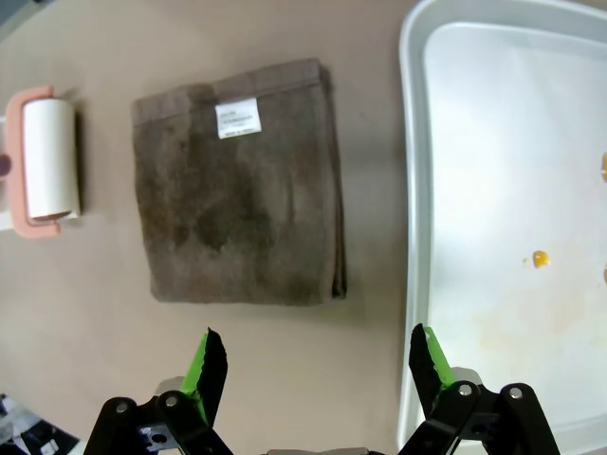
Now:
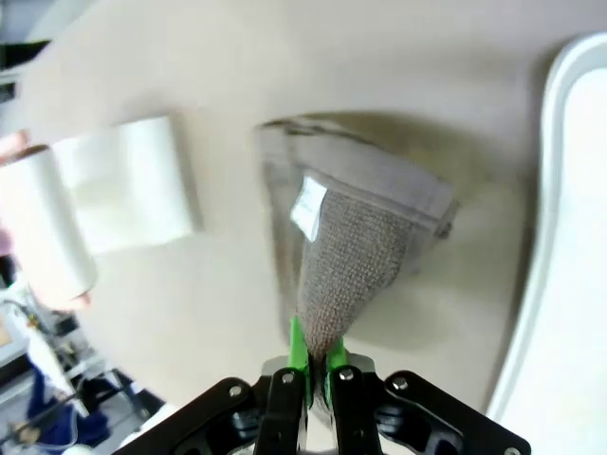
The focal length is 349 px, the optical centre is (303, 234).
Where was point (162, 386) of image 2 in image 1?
[66, 414]
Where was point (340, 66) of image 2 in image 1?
[237, 44]
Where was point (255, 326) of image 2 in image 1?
[154, 310]
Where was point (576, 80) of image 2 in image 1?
[428, 30]
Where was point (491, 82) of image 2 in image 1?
[358, 43]
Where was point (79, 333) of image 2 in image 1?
out of view
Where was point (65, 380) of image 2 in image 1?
out of view
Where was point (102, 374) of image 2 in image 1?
[14, 440]
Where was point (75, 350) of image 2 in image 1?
out of view
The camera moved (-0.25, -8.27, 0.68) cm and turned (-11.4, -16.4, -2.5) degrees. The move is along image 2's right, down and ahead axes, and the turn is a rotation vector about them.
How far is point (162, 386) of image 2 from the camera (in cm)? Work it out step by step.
Match in image 1: (66, 414)
Lens distortion: too large to triangulate
Estimated depth: about 49.4 cm
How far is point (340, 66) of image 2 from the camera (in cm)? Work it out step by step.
Match in image 1: (237, 44)
Lens distortion: too large to triangulate
Estimated depth: about 19.2 cm
